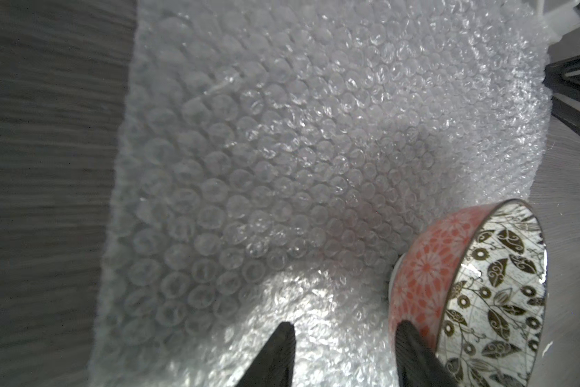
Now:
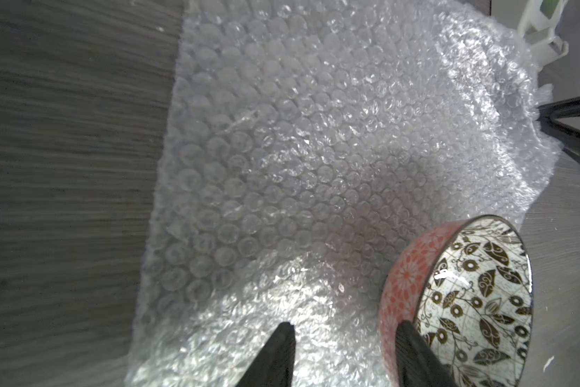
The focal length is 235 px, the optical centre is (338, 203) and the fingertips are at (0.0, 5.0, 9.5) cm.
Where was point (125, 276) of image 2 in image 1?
[82, 274]
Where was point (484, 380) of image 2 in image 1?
[494, 374]
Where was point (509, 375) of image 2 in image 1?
[520, 368]
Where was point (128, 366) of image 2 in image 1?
[90, 378]
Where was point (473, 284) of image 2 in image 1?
[482, 273]
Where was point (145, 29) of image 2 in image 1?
out of view
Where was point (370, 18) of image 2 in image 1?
out of view
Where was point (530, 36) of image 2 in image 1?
[554, 1]
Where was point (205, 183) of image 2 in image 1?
[181, 156]
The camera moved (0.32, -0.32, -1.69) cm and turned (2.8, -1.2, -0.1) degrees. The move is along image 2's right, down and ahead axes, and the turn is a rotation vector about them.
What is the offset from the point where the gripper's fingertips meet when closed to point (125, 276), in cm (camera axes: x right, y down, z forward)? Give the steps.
Same point in image 1: (82, 274)
Lens distortion: small
Without the rotation = (82, 274) rotated by (-2.8, 1.2, 0.1) degrees = (88, 285)
Parallax in x = 88 - 125 = -37 px
Pixels from centre = 88 - 338 = -250 px
Depth = (focal length * move right - pixels from centre * move ahead) / parallax = (235 * 0.32 - (-250) * (-1.69)) / (-37) = (75.2 - 422.5) / (-37) = -347.3 / (-37) = 9.4 cm
Right of the camera: about -8.5 cm
Down from the camera: about 2.7 cm
Offset = (right, down, depth) - fingertips = (-8.5, 2.7, 9.4) - (0.0, 5.0, 9.5) = (-8.5, -2.3, -0.1) cm
Between the fingers? no
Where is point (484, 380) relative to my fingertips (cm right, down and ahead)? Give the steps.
Same point in image 1: (494, 374)
Lens distortion: small
Without the rotation = (494, 374) rotated by (-2.8, 1.2, 0.1) degrees = (507, 395)
Parallax in x = 507 - 484 = 23 px
Pixels from centre = 507 - 338 = 169 px
Depth = (focal length * move right - pixels from centre * move ahead) / parallax = (235 * 0.32 - 169 * (-1.69)) / 23 = (75.2 - (-285.61)) / 23 = 360.81 / 23 = 15.7 cm
Right of the camera: about 9.7 cm
Down from the camera: about 11.1 cm
Offset = (right, down, depth) - fingertips = (9.7, 11.1, 15.7) - (0.0, 5.0, 9.5) = (9.7, 6.1, 6.2) cm
Between the fingers? no
